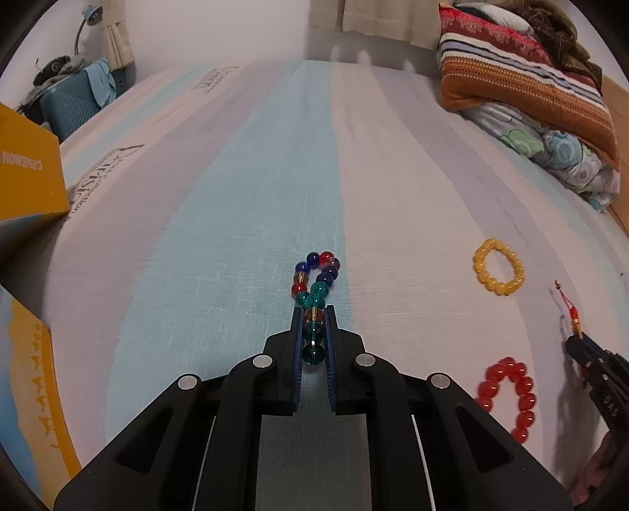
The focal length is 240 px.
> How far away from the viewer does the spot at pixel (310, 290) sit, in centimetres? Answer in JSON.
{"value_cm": 14.0}
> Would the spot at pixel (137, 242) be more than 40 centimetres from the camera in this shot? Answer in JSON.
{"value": false}
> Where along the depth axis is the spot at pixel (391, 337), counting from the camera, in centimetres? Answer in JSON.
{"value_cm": 13.4}
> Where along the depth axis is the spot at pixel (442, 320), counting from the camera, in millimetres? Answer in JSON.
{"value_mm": 142}
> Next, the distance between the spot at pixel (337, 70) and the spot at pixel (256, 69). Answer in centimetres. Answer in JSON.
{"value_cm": 27.2}
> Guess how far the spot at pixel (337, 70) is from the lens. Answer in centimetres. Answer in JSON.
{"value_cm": 62.7}
